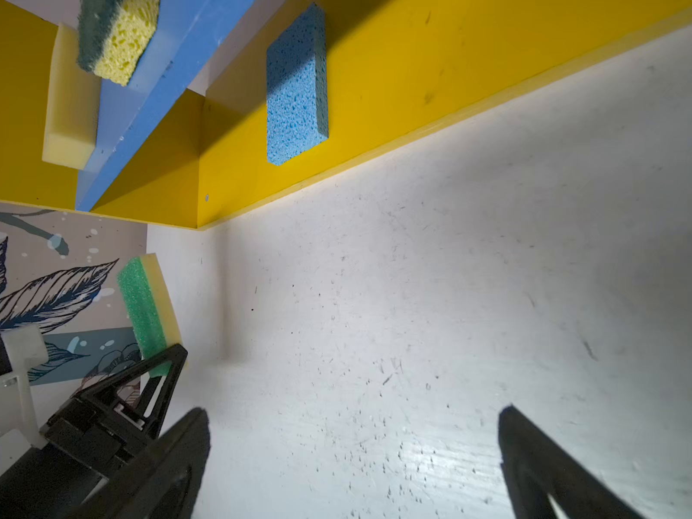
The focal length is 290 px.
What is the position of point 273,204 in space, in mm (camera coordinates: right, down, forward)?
(-80, -57, 326)

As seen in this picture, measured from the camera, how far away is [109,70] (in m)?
0.179

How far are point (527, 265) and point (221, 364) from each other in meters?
0.362

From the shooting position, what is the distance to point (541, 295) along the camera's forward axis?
5.98 inches

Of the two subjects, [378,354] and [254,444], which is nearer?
[378,354]

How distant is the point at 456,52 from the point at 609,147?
10.2cm

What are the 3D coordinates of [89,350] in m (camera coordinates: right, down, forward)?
(-0.519, 0.173, 0.605)

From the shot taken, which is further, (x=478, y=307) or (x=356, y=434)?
(x=356, y=434)

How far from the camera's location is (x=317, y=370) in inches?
10.24

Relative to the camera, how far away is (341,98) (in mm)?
248

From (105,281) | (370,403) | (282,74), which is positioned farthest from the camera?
(105,281)

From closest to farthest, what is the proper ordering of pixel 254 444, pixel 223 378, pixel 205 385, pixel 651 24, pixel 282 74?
pixel 651 24 < pixel 282 74 < pixel 254 444 < pixel 223 378 < pixel 205 385

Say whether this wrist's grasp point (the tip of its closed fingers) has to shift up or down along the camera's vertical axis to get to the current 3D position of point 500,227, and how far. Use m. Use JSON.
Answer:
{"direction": "up", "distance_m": 0.067}

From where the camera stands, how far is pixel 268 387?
308 mm

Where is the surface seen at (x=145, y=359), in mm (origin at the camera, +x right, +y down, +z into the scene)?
(-186, 87, 277)

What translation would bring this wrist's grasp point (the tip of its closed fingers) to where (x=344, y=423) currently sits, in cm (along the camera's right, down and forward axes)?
(-0.4, 7.3, 14.1)

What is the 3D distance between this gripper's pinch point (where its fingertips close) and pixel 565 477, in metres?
0.056

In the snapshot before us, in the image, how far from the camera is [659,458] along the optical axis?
12.0 cm

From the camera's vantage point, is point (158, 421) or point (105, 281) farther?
point (105, 281)

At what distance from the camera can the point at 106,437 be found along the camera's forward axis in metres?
0.234

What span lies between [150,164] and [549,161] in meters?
0.450

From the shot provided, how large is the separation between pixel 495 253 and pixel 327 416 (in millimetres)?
182

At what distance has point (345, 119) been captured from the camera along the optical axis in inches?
9.58

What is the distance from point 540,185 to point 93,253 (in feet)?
2.632

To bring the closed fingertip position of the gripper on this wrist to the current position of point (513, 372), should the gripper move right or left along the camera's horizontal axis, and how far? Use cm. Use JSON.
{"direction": "right", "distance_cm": 8.9}

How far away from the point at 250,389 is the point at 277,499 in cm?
10.1

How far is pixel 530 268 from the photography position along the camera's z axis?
6.16 inches
